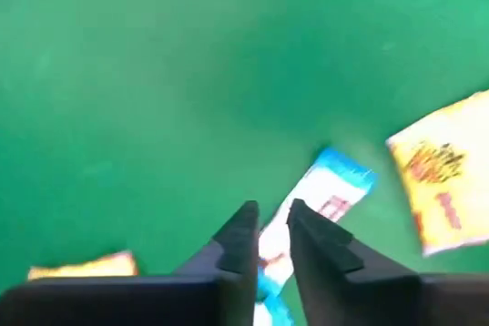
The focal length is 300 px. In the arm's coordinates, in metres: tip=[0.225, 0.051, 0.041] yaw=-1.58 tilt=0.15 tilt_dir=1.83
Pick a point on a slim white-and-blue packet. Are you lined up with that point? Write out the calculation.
Slim white-and-blue packet: pixel (321, 203)
Spot straight below the gripper: (281, 164)
Offset right in the picture ~ 0.021 m
Offset up in the picture ~ -0.018 m
Picture right, in the arm's axes = (cos(yaw), sin(yaw)) = (cos(-1.58), sin(-1.58)) = (-0.009, -1.000)
Picture up, in the arm's axes = (-sin(yaw), cos(yaw)) = (1.000, -0.009)
Move = offset right * picture right + offset up * picture up = 0.021 * (-0.009, -1.000) + (-0.018) * (1.000, -0.009) = (-0.018, -0.021) m
New position = tip + move = (0.225, 0.051) + (-0.018, -0.021) = (0.207, 0.030) m
Length of the move = sqrt((-0.018)**2 + (-0.021)**2) = 0.028 m
Lined up (within 0.02 m)? 0.028 >= 0.02, so no
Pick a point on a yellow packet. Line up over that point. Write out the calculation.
Yellow packet: pixel (462, 171)
Spot straight below the gripper: (281, 164)
Offset right in the picture ~ 0.084 m
Offset up in the picture ~ 0.003 m
Picture right, in the arm's axes = (cos(yaw), sin(yaw)) = (cos(-1.58), sin(-1.58)) = (-0.009, -1.000)
Picture up, in the arm's axes = (-sin(yaw), cos(yaw)) = (1.000, -0.009)
Move = offset right * picture right + offset up * picture up = 0.084 * (-0.009, -1.000) + 0.003 * (1.000, -0.009) = (0.002, -0.084) m
New position = tip + move = (0.225, 0.051) + (0.002, -0.084) = (0.227, -0.033) m
Length of the move = sqrt(0.002**2 + (-0.084)**2) = 0.084 m
Already lined up (within 0.02 m)? 0.084 >= 0.02, so no
